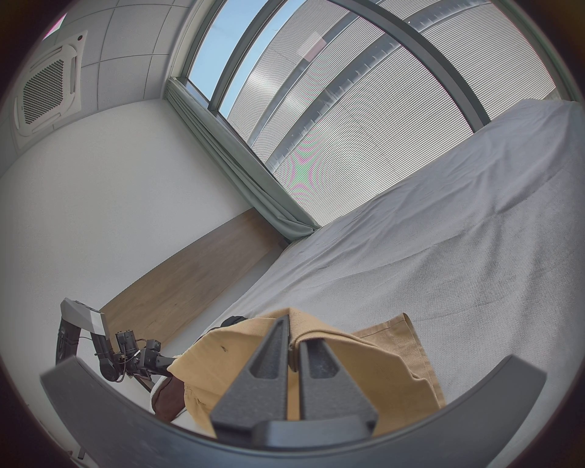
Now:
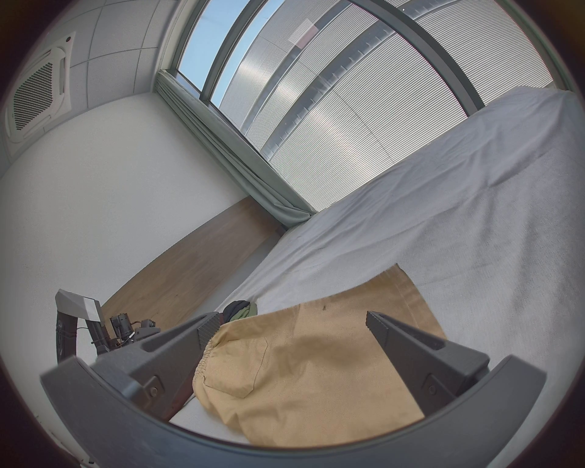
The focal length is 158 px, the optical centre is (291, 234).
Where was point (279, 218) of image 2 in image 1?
[282, 231]
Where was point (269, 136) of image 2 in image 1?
[275, 147]
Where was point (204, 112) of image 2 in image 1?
[212, 122]
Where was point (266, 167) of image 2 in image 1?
[271, 179]
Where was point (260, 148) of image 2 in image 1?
[266, 160]
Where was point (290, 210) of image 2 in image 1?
[294, 223]
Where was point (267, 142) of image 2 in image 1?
[273, 153]
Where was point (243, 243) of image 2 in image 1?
[245, 255]
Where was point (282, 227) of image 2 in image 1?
[285, 240]
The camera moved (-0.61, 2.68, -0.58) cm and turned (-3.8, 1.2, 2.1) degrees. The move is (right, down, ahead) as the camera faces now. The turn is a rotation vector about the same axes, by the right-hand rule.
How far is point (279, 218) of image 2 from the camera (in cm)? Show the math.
Same point in image 1: (282, 231)
Lens distortion: small
Without the rotation = (282, 231) rotated by (3.8, -1.2, -2.1) degrees = (278, 221)
Shift in y = 221 - 218 = 3 px, too small to triangulate
Depth ≈ 128.9 cm
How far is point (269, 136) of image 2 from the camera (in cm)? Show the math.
Same point in image 1: (275, 147)
Lens distortion: too large to triangulate
Depth ≈ 113.2 cm
